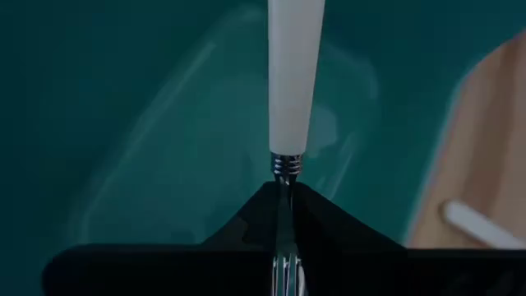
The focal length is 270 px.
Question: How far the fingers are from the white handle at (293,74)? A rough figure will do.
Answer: 2 in

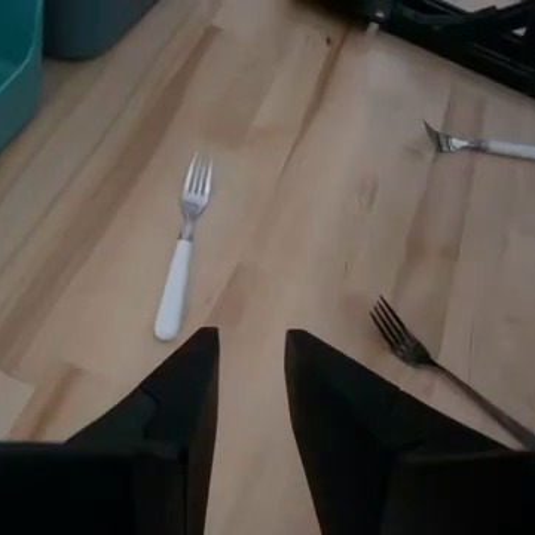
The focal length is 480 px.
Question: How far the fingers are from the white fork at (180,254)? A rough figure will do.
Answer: 11 in

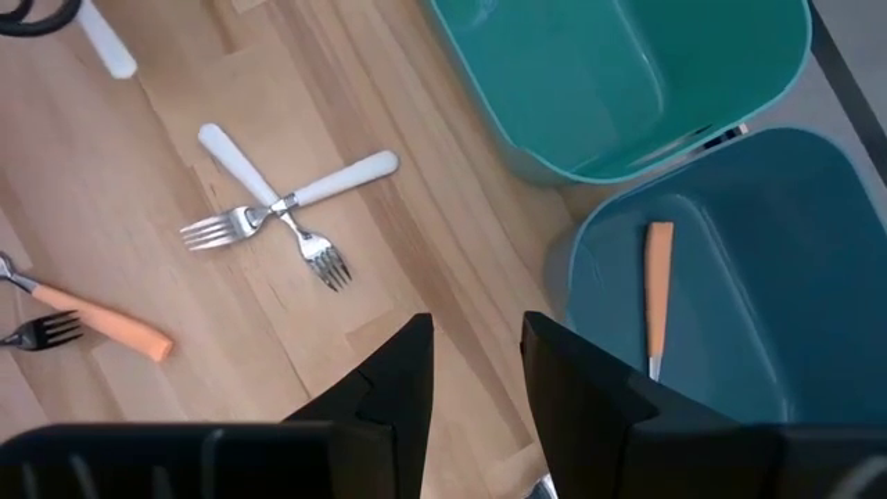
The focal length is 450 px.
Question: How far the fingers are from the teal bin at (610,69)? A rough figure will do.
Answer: 13 in

